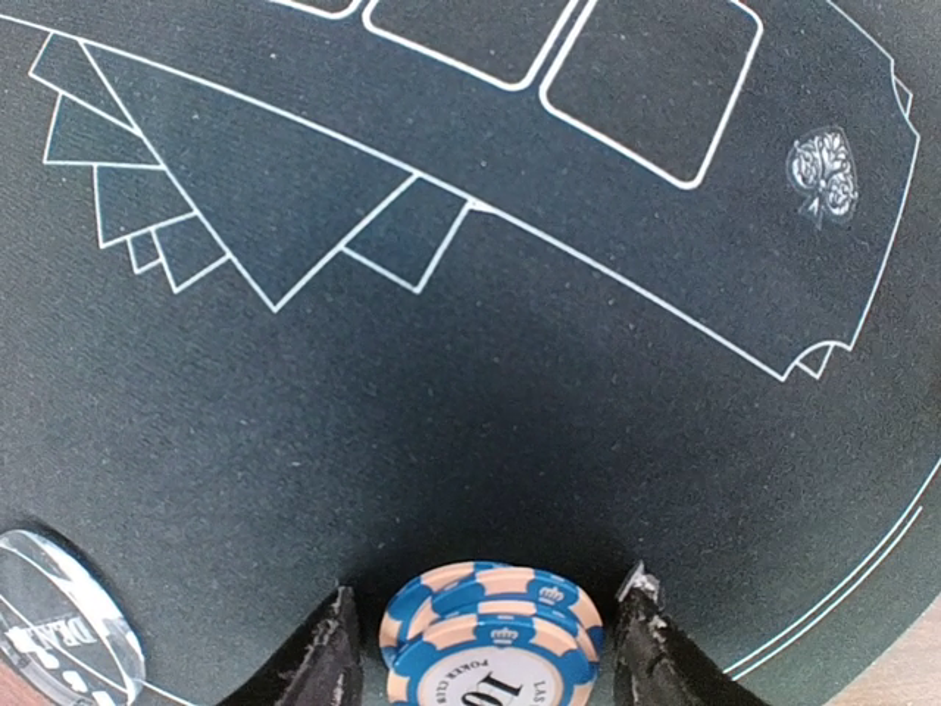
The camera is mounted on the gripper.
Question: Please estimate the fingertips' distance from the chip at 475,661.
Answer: 19 millimeters

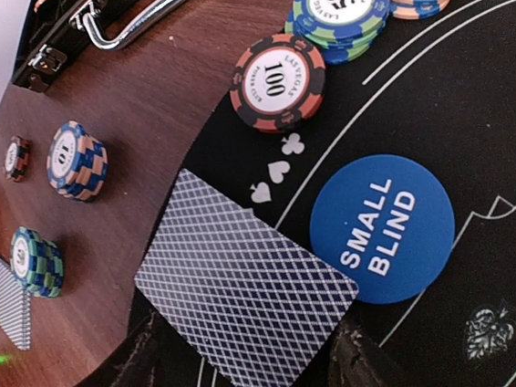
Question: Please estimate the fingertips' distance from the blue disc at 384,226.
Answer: 56 millimeters

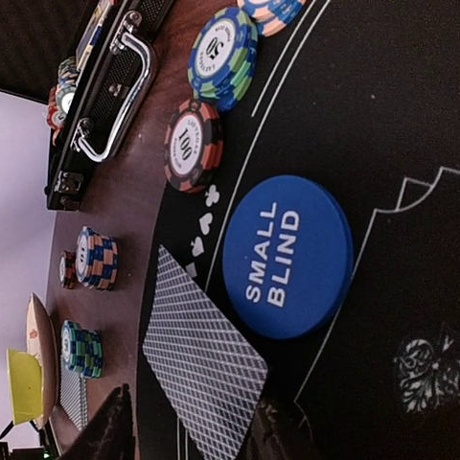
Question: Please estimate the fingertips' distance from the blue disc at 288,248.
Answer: 56 millimeters

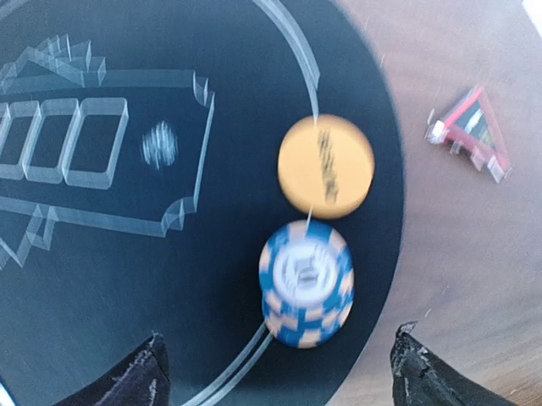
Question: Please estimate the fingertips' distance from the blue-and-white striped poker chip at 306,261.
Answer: 43 millimeters

